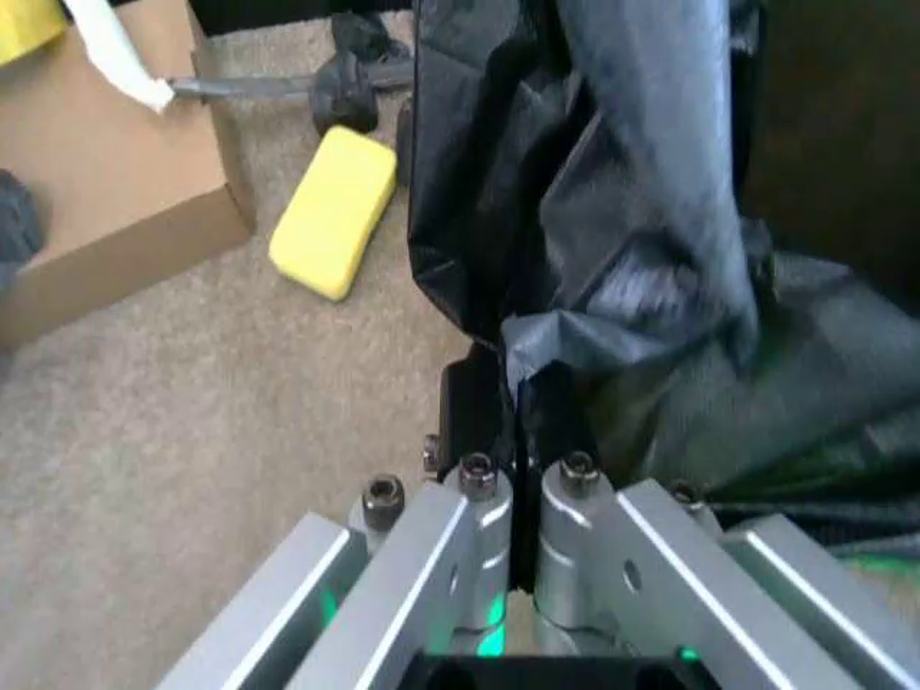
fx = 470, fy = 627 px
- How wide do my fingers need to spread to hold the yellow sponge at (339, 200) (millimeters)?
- 68 millimeters
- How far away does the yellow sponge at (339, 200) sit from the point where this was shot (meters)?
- 0.393 meters
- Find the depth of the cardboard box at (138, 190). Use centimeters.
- 36.0 centimeters
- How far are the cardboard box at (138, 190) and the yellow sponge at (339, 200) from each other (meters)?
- 0.153 meters
